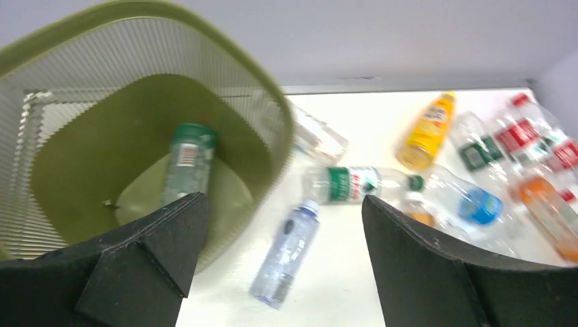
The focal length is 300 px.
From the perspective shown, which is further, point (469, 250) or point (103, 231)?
point (103, 231)

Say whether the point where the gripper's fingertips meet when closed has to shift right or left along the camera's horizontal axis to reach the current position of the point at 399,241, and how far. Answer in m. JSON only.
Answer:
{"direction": "right", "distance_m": 0.039}

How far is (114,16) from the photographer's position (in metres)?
0.285

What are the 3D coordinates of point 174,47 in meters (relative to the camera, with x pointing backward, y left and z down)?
(-0.327, 0.132, -0.133)

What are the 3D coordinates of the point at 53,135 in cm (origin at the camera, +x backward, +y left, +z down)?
(-32.1, 26.3, -3.5)

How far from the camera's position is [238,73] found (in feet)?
1.012

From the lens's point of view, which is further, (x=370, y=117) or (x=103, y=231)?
(x=370, y=117)

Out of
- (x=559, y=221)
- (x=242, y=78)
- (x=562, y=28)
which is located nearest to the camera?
(x=242, y=78)

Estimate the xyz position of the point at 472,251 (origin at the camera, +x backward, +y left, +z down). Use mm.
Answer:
(-78, -48, 22)

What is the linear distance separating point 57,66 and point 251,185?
307mm

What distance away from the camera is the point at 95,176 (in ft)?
1.365

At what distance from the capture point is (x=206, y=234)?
50.1 cm

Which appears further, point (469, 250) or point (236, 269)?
point (236, 269)

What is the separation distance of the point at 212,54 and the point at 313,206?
0.975 ft

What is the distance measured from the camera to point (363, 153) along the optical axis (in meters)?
0.610

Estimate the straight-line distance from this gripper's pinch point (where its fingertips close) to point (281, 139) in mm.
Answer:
147

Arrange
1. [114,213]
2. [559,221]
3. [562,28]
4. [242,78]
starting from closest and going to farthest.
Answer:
[242,78], [114,213], [559,221], [562,28]

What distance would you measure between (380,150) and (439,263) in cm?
57.3

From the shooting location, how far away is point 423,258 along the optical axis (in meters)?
0.078

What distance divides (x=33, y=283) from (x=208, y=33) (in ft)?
0.941

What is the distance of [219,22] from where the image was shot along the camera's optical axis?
0.485 meters

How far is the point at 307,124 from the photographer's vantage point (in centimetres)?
54.2

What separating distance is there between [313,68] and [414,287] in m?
0.592

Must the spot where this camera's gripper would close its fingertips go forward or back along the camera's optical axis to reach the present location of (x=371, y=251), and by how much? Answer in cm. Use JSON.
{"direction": "back", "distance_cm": 1.9}

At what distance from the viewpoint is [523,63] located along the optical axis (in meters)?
0.714

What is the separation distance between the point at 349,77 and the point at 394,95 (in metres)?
0.114

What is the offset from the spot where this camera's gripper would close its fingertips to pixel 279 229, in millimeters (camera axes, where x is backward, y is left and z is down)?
(-378, 20, 96)
